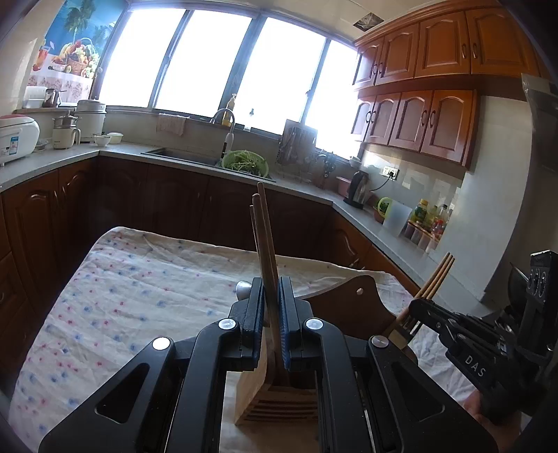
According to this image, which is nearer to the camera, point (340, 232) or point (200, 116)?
point (340, 232)

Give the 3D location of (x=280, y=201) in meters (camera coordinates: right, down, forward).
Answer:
(0.065, -0.150, 1.183)

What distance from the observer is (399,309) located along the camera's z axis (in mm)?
444

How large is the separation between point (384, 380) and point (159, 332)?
280 mm

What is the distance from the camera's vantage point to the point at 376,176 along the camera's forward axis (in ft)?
5.356

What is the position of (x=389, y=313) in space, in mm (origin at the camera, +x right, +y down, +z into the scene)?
(120, 84, 176)

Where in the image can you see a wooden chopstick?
[266,250]

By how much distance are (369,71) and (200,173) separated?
1.459 metres

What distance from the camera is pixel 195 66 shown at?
1368mm

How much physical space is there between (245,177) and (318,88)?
4.044 ft

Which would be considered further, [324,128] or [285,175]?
[324,128]

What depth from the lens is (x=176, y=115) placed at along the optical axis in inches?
52.93

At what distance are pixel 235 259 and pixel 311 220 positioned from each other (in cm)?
88.2

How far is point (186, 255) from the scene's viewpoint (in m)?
0.409

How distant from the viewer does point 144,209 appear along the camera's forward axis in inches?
42.44

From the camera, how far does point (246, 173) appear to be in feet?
4.016

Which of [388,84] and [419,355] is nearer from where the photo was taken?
[419,355]

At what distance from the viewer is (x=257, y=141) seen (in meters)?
1.536
